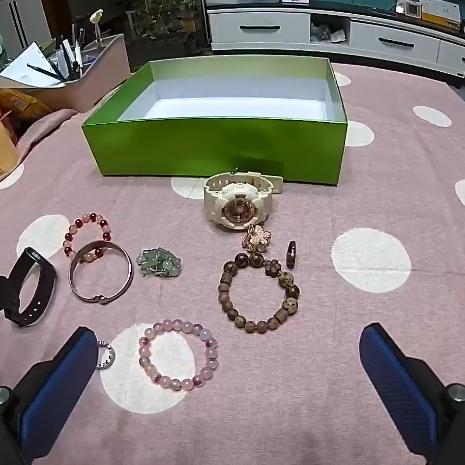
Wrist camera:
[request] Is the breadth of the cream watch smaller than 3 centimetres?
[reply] no
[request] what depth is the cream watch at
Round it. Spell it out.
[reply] twenty-six centimetres
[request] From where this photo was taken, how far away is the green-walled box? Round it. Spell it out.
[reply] forty-six centimetres
